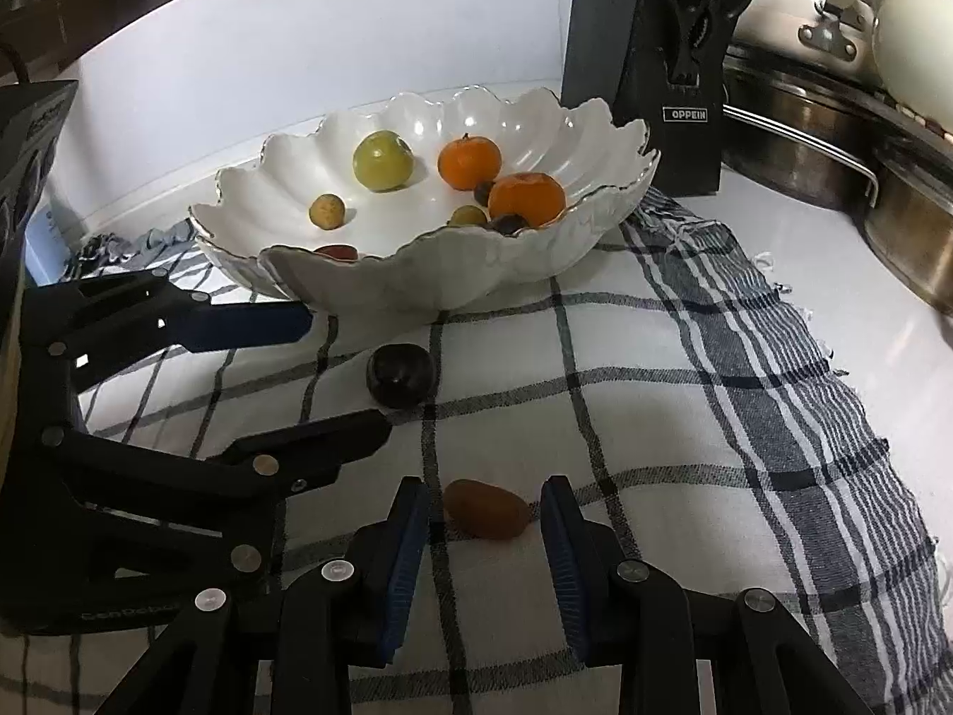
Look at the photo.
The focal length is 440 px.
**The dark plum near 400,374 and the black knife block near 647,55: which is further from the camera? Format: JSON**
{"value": "black knife block"}

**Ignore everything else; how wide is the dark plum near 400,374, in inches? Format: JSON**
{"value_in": 1.1}

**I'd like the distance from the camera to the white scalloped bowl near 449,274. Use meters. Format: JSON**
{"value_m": 0.163}

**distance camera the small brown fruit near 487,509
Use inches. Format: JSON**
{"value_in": 5.3}

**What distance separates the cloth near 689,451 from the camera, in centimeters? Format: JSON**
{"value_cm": 15.3}

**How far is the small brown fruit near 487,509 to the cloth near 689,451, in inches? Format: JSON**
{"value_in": 3.2}

